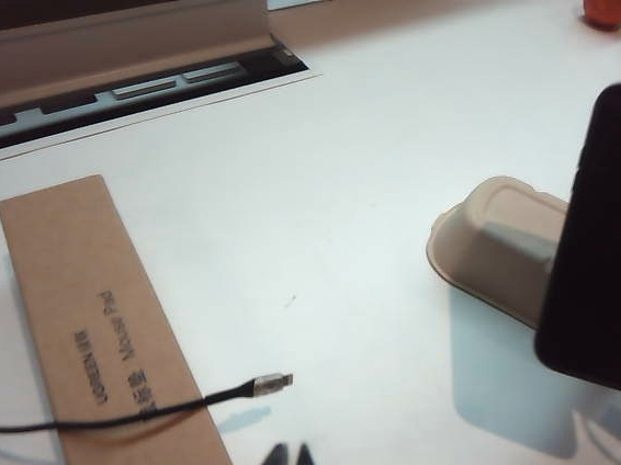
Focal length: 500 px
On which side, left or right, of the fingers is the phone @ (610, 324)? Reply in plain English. Right!
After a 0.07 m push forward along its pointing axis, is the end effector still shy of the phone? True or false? True.
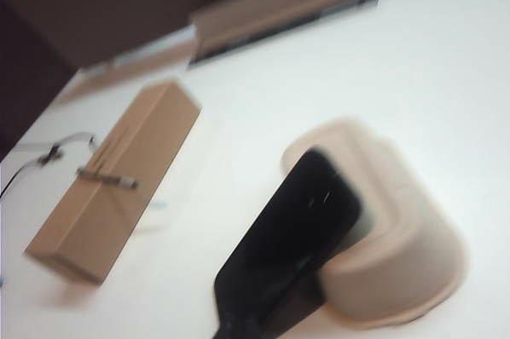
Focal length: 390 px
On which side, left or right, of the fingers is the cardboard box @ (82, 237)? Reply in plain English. Left!
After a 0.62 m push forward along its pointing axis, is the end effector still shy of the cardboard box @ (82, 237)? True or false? False.
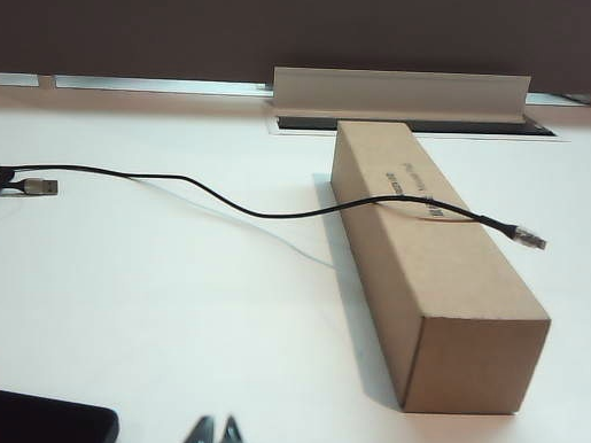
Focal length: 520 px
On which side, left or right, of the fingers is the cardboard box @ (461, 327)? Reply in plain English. Right!
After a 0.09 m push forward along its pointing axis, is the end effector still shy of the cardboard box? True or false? True.
